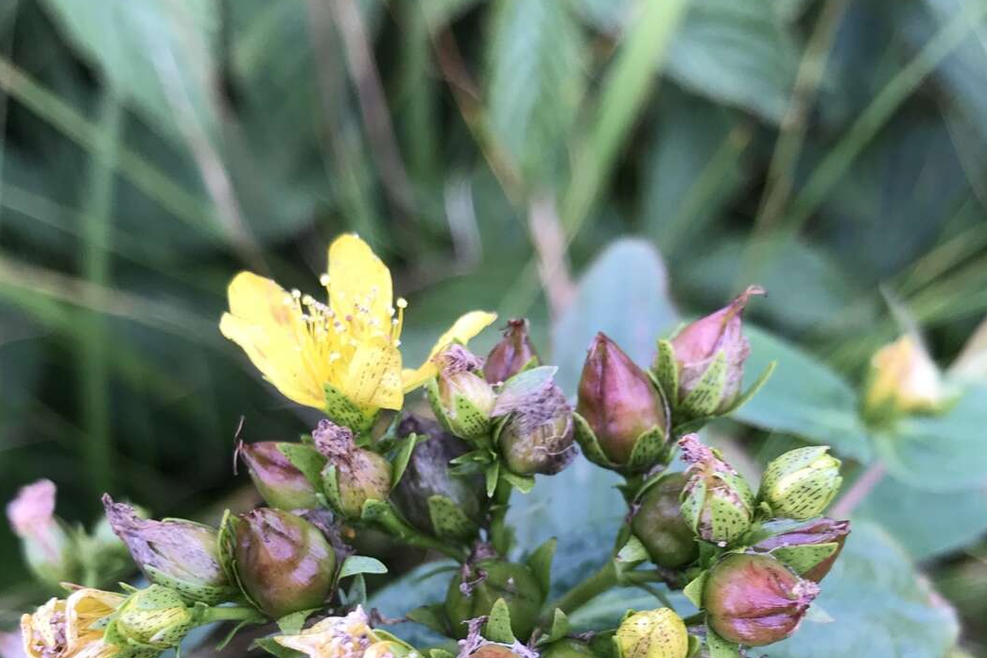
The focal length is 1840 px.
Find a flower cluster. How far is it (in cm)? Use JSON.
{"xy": [442, 507], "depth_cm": 15.4}
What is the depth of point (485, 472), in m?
0.16
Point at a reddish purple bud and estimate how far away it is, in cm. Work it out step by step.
Position in the image: (620, 410)
Edges: (597, 335), (636, 472)
Size in the image = sqrt((636 - 597)**2 + (472 - 335)**2) = 142 px
Real size ~ 1.2 cm
Distance = focal length * real size / size in the image = 1840 * 1.2 / 142 = 15.5 cm
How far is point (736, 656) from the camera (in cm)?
14.9
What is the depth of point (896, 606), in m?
0.17
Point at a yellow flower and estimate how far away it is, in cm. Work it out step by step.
Position in the image: (334, 337)
Edges: (224, 317), (470, 338)
Size in the image = sqrt((470 - 224)**2 + (338 - 317)**2) = 247 px
Real size ~ 2.1 cm
Distance = focal length * real size / size in the image = 1840 * 2.1 / 247 = 15.6 cm
